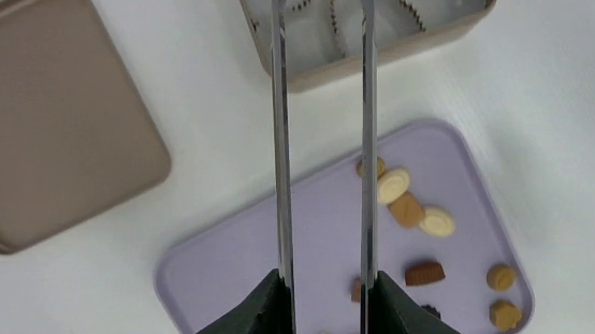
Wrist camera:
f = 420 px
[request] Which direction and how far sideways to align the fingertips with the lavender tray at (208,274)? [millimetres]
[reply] The side-to-side move that centers the gripper on the lavender tray at (208,274) is 114 millimetres to the left.
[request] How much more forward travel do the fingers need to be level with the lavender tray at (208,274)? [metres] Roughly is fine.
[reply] Looking down the gripper's axis, the fingertips are behind the lavender tray at (208,274) by 0.14 metres.
